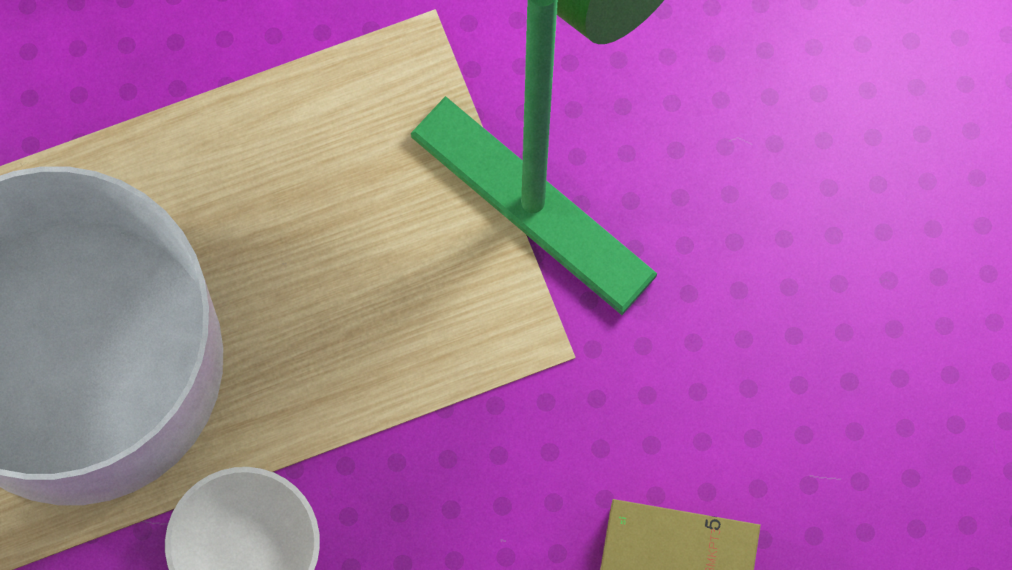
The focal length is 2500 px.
The range from the camera to point x=213, y=390 is 138 centimeters.
A string stretched from point x=481, y=176 to point x=44, y=492 would measure 30 centimeters.
Point x=443, y=147 and point x=679, y=308 are 16 centimeters apart.
